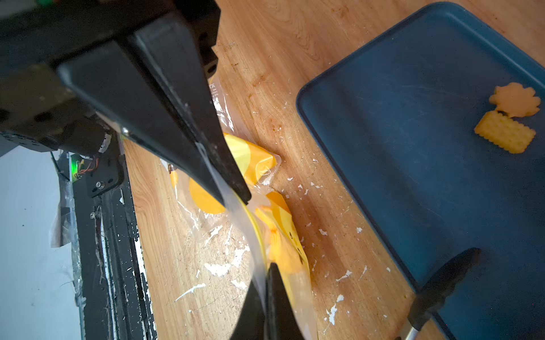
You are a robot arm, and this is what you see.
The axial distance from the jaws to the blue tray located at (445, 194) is 132 millimetres.
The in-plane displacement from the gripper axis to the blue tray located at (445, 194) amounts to 216 millimetres to the right and 44 millimetres down.
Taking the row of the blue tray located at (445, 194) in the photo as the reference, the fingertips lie below it.
